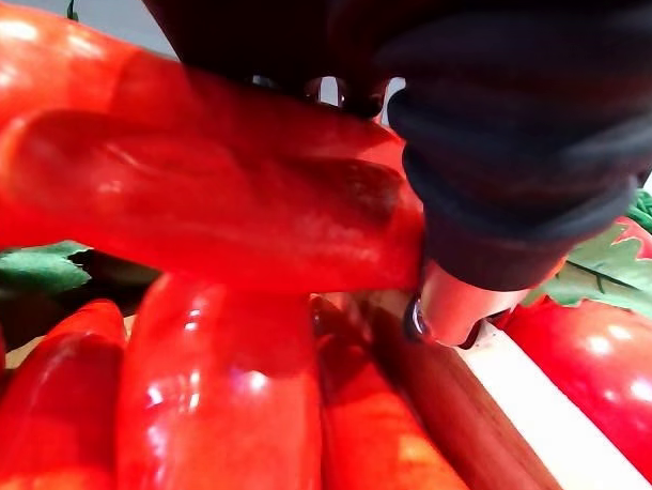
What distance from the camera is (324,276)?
3.82 inches

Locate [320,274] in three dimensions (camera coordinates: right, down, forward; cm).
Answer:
(-0.2, 0.9, 9.6)

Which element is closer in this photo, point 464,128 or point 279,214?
point 464,128

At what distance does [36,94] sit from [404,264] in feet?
0.333

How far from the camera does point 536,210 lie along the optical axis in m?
0.062

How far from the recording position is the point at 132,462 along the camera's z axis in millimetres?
84

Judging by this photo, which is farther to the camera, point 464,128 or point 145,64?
point 145,64

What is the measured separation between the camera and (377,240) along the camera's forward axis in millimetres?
96

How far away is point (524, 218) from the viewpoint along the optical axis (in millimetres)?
63

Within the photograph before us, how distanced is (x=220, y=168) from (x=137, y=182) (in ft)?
0.064

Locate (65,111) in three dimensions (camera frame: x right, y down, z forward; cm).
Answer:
(-6.1, -3.1, 7.8)

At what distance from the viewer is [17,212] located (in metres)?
0.075

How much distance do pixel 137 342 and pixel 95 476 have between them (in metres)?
0.037

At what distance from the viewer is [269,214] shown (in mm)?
87

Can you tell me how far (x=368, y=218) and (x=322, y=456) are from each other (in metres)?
0.068

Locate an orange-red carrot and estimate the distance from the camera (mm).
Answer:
(201, 207), 84 mm

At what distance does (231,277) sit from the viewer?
9.1 centimetres
